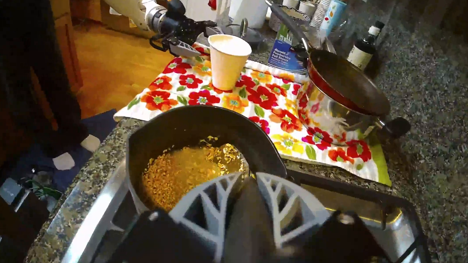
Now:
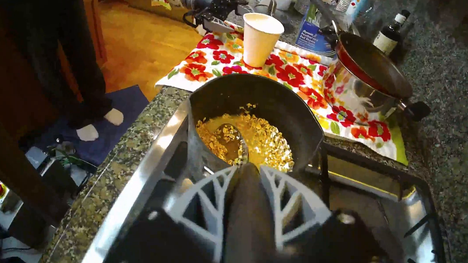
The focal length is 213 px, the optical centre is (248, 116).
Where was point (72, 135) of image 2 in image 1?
[48, 165]
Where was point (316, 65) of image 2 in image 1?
[290, 84]
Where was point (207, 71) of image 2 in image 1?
[171, 97]
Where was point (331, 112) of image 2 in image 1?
[306, 134]
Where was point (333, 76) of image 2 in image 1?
[306, 96]
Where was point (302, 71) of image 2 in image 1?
[275, 91]
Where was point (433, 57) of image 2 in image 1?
[410, 68]
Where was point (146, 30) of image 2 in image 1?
[125, 52]
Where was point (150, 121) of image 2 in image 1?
[104, 159]
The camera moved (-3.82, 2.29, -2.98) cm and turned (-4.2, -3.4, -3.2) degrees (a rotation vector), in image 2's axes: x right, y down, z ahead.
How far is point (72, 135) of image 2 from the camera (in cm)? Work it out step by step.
Same point in image 1: (48, 165)
Lens distortion: too large to triangulate
Depth by eye ≈ 114.6 cm
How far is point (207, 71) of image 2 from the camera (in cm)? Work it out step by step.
Same point in image 1: (171, 97)
Lens distortion: small
Without the rotation = (171, 97) rotated by (4.2, 3.4, 3.2) degrees = (186, 78)
Disparity in x = 186 − 207 = -21 px
Pixels from centre = 186 − 248 = -62 px
Depth = (focal length × move right − pixels from centre × move ahead) ÷ disparity = (213 × (-3.82) − (-62) × (-2.98)) ÷ (-21) = (-813.66 − 184.76) ÷ (-21) = -998.42 ÷ (-21) = 47.5 cm
